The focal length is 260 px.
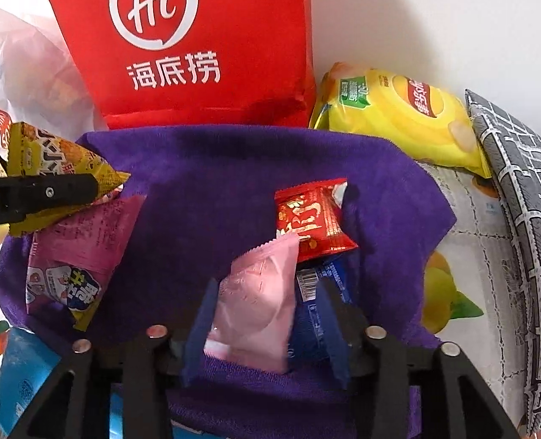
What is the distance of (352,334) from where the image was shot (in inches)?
2.92

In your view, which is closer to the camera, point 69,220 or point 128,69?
point 69,220

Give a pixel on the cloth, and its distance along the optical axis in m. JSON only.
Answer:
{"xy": [198, 182], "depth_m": 0.218}

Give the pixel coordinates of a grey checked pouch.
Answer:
(535, 224)

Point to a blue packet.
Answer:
[311,310]

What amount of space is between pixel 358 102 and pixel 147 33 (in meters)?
0.19

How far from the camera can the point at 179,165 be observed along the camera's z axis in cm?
23.1

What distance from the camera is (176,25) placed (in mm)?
142

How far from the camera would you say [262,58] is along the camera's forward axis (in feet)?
0.52

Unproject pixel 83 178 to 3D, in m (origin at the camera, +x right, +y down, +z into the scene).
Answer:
(-0.111, -0.024, 0.125)

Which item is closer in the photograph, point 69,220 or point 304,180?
point 69,220

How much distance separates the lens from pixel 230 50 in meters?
0.16

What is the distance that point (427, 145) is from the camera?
19.5cm

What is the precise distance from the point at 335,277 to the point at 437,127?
0.17 metres

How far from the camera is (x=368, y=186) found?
0.18 metres

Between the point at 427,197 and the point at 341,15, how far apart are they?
21.8 centimetres

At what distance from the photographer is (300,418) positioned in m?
0.10

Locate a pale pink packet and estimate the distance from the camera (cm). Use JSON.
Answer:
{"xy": [257, 301], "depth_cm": 10.4}

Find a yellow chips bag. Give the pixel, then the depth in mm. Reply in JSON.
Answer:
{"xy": [400, 114], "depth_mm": 198}

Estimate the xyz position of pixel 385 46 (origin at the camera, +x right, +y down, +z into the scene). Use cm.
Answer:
(13.4, -20.0, 23.2)

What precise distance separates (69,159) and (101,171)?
2.6 cm

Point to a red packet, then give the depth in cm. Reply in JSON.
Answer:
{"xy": [311, 221], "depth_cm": 15.8}
